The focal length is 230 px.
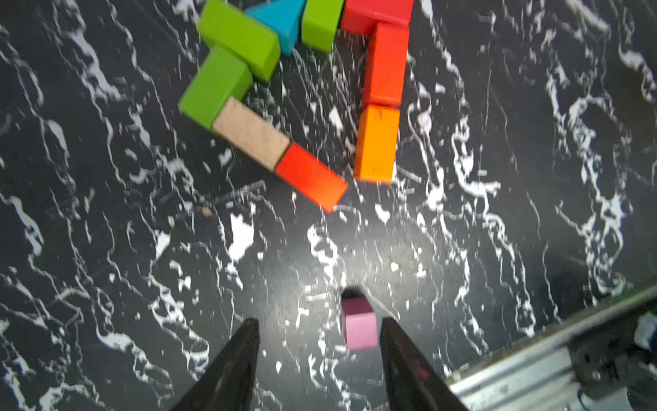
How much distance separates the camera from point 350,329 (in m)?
0.208

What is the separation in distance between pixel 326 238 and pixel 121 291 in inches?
7.88

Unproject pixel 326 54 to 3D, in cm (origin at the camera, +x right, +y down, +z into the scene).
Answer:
(0.4, -13.2, 22.1)

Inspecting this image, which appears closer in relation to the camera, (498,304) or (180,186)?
(180,186)

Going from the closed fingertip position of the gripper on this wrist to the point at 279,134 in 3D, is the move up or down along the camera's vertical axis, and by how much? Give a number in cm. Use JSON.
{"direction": "up", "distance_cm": 10.3}

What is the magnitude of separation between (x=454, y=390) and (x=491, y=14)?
37.4 cm

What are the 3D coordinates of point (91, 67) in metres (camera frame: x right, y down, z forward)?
(-0.206, -0.112, 0.204)

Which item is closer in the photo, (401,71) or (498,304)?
(401,71)

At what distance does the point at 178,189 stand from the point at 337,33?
0.678 ft

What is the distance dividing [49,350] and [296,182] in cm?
27.7

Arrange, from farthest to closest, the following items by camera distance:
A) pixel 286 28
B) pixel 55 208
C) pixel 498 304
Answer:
pixel 498 304
pixel 55 208
pixel 286 28

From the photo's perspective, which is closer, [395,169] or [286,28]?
[286,28]

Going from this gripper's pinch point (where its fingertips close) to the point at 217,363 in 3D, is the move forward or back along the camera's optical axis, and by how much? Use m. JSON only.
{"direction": "back", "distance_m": 0.030}

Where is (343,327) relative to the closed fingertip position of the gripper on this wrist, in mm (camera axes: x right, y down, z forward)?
(21, 62, 126)

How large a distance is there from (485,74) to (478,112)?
0.119 feet

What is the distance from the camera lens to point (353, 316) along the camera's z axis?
20.9 cm

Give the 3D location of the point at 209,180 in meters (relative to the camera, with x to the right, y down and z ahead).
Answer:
(-0.107, -0.019, 0.219)

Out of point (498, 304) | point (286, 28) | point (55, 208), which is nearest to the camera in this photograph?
point (286, 28)

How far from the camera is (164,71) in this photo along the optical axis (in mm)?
210

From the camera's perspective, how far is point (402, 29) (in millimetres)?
197

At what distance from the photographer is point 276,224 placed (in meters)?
0.226

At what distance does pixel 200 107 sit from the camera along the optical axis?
0.611ft

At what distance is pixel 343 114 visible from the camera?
226 mm

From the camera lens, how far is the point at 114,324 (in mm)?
219

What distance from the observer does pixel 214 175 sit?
219 millimetres

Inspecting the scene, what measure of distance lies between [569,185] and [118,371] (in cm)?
50.0

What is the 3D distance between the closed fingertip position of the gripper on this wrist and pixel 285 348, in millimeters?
170
